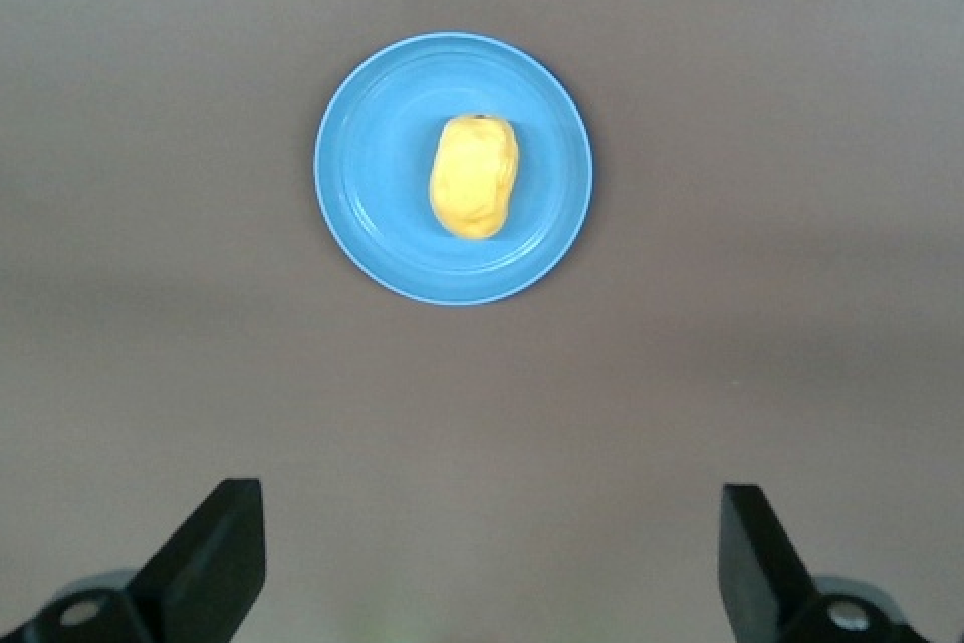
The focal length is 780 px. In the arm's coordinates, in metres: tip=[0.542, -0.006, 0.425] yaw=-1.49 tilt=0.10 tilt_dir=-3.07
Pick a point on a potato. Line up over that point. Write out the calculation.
Potato: pixel (476, 155)
Spot straight below the gripper: (531, 178)
Error right in the picture ≈ -0.035 m
Error up in the picture ≈ 0.023 m
Picture right, in the arm's axes = (cos(yaw), sin(yaw)) = (cos(-1.49), sin(-1.49)) = (0.081, -0.997)
Picture up, in the arm's axes = (-sin(yaw), cos(yaw)) = (0.997, 0.081)
Move = error right × picture right + error up × picture up = -0.035 × (0.081, -0.997) + 0.023 × (0.997, 0.081) = (0.020, 0.037) m
Target = tip + move = (0.542, -0.006) + (0.020, 0.037) = (0.562, 0.031) m
Length of the move = √(0.020² + 0.037²) = 0.042 m
Lined up before moving (within 0.02 m)? 0.042 ≥ 0.02, so no
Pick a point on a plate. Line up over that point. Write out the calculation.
Plate: pixel (382, 119)
Spot straight below the gripper: (531, 178)
Error right in the picture ≈ -0.107 m
Error up in the picture ≈ 0.045 m
Picture right, in the arm's axes = (cos(yaw), sin(yaw)) = (cos(-1.49), sin(-1.49)) = (0.081, -0.997)
Picture up, in the arm's axes = (-sin(yaw), cos(yaw)) = (0.997, 0.081)
Move = error right × picture right + error up × picture up = -0.107 × (0.081, -0.997) + 0.045 × (0.997, 0.081) = (0.036, 0.110) m
Target = tip + move = (0.542, -0.006) + (0.036, 0.110) = (0.578, 0.104) m
Length of the move = √(0.036² + 0.110²) = 0.116 m
Lined up before moving (within 0.02 m)? 0.116 ≥ 0.02, so no
